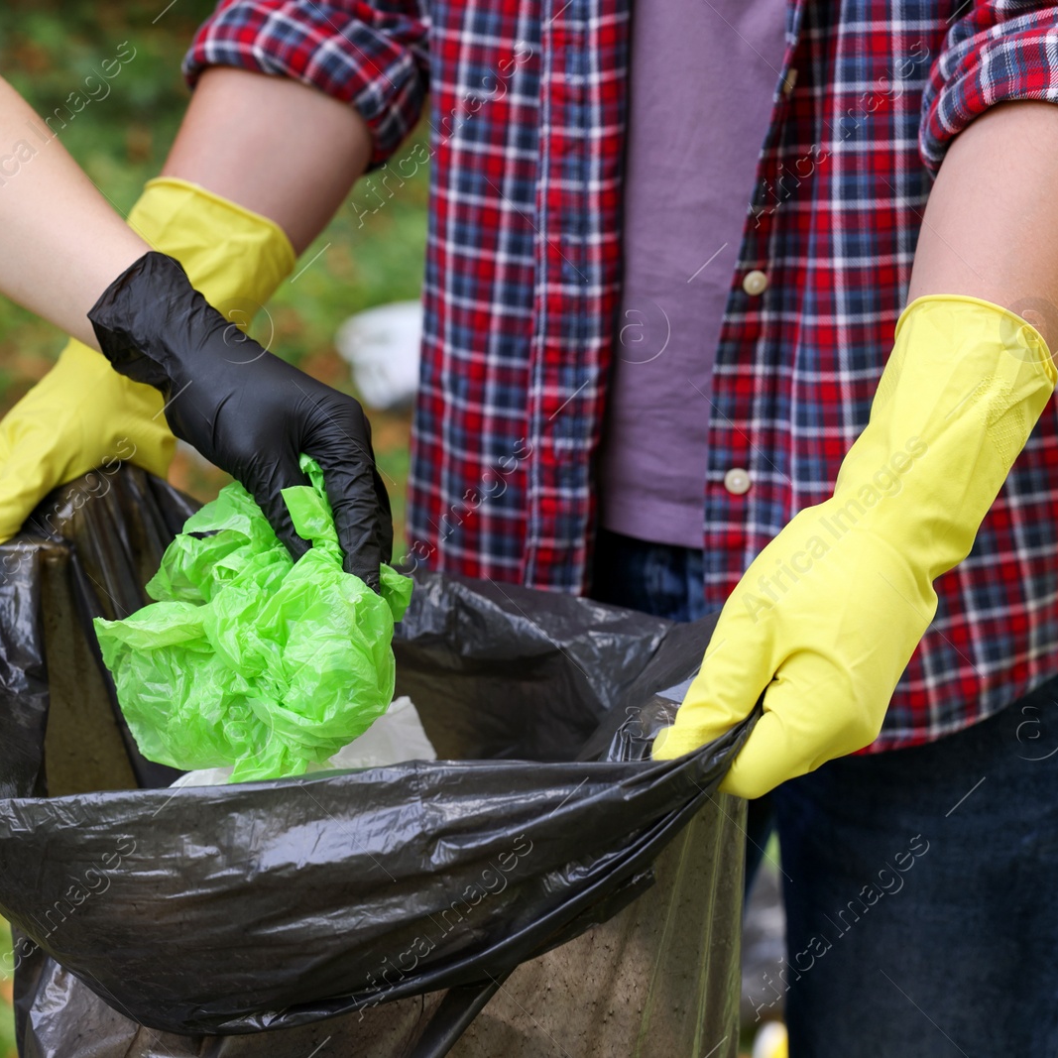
Q: For the log: distance between the black garbage bag near x=316, y=836 and the yellow rubber glove near x=872, y=549?
A: Approx. 28.9 cm.
Q: How much more depth does the white plastic litter near x=363, y=753 have than the black garbage bag near x=316, y=836?
A: Approx. 17.5 cm.
Q: How far off is the spot at pixel x=629, y=204 from whoever took this picture?
A: Approx. 103.9 cm.
Q: Let me check the distance from the black nitrile glove near x=247, y=407 to the white plastic litter near x=363, y=753.
A: Approx. 19.8 cm.
Q: If I'm looking through this camera, how far away is the black nitrile glove near x=247, y=407?
A: Approx. 95.6 cm.
Q: Now determine: the spot at pixel x=874, y=602 or the spot at pixel x=575, y=54, which is farther from the camera?
A: The spot at pixel x=575, y=54.
Q: Report the depth value at the yellow rubber glove near x=872, y=549.
A: Approx. 86.0 cm.
